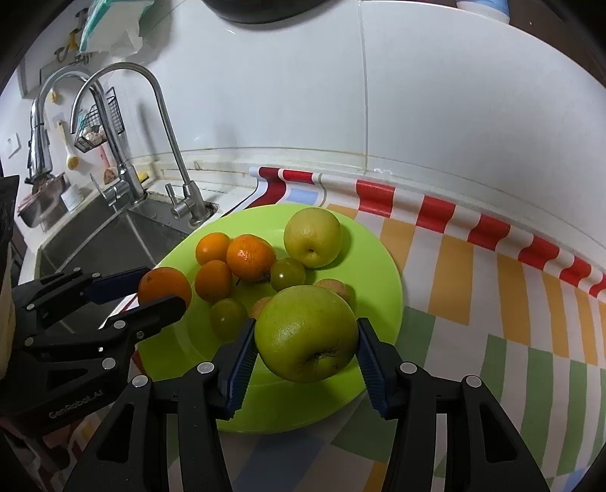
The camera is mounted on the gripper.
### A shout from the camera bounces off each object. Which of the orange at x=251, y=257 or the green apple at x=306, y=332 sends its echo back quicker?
the green apple

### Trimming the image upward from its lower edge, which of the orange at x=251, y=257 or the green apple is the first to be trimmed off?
the green apple

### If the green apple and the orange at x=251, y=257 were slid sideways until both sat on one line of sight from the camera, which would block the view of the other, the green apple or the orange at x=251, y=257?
the green apple

